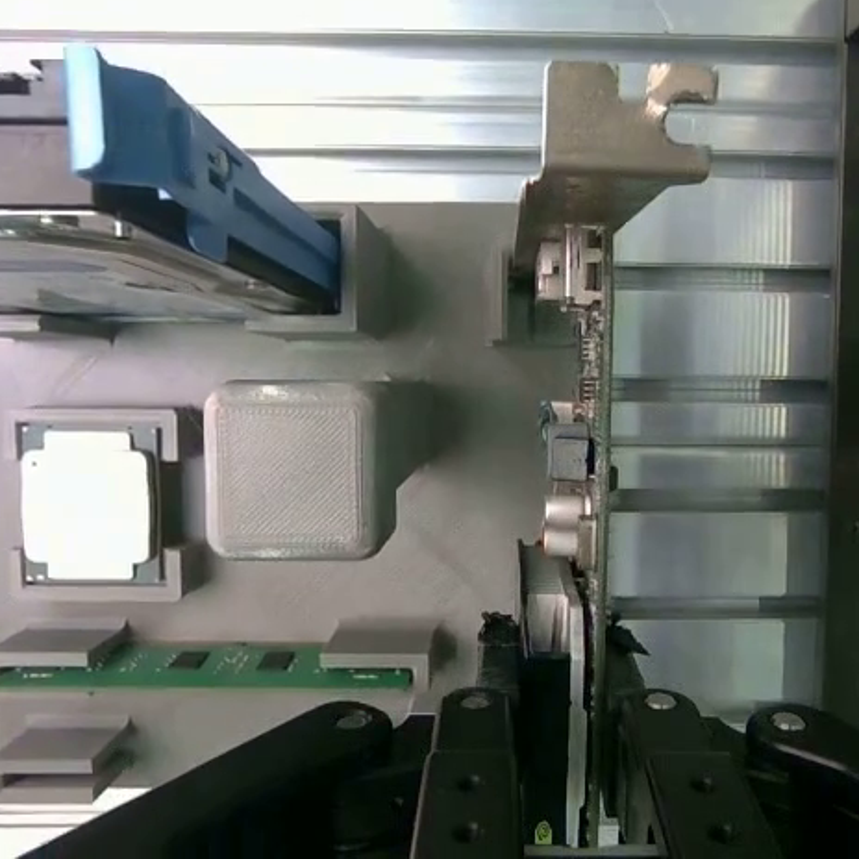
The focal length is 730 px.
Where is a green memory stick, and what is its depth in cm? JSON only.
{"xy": [210, 663], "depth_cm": 24.3}
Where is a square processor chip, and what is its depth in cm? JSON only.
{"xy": [89, 506], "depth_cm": 23.8}
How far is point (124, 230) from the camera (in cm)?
11.0
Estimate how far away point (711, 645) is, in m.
0.268
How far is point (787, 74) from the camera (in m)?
0.256
